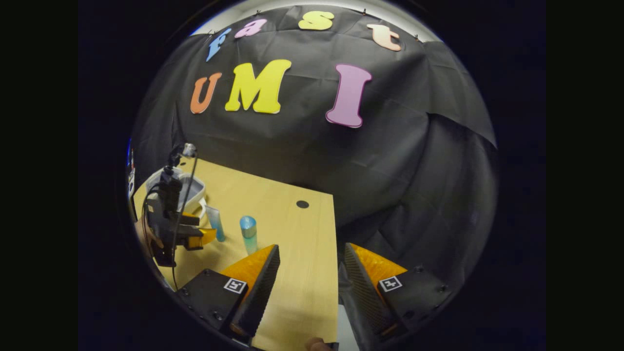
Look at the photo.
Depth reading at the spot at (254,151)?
30.5 inches.
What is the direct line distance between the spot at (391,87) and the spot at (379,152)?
15.0 inches.
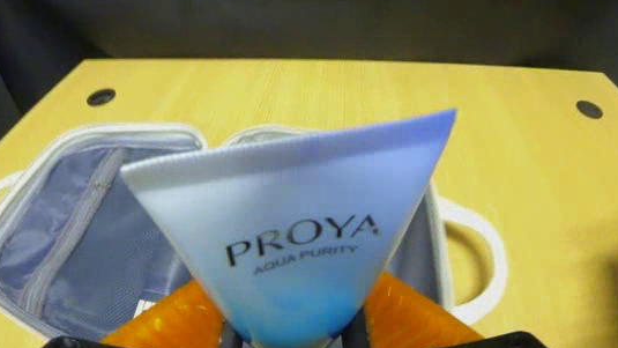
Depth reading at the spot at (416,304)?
4.6 inches.
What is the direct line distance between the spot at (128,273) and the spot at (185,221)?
9.3 inches.
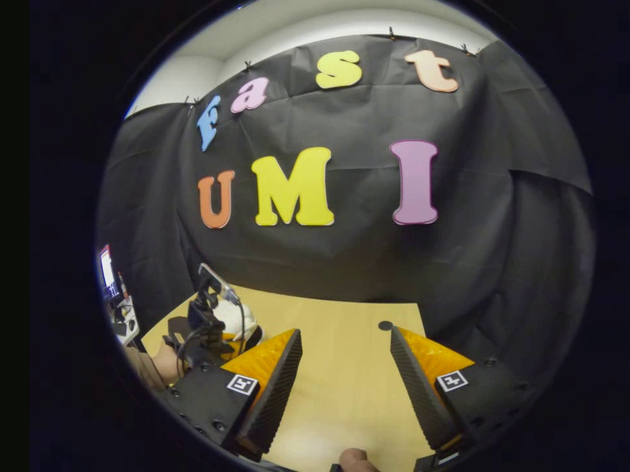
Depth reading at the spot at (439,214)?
26.1 inches.
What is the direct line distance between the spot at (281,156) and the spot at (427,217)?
23.9 inches.
